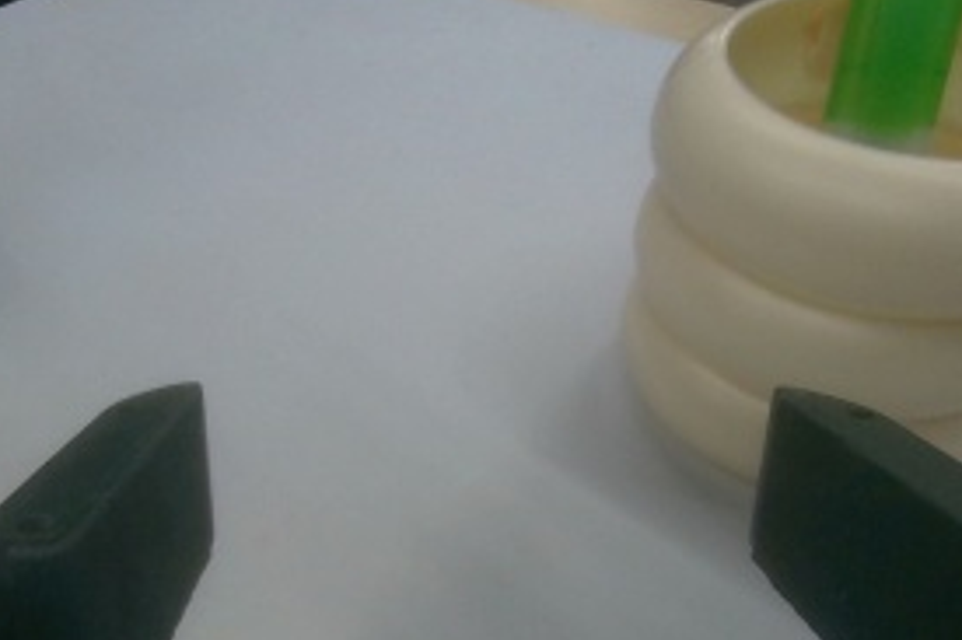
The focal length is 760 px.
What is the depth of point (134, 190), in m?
0.332
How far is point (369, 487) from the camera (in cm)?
22.5
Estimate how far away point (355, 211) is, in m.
0.310
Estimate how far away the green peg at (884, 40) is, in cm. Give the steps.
Actual span ≈ 2.4 cm
Edge pixels: (845, 31), (954, 58)
Span in the image = √((954 − 845)² + (58 − 31)²) = 112 px
Distance = focal length × actual span ÷ span in the image = 760 × 2.4 ÷ 112 = 16.3 cm
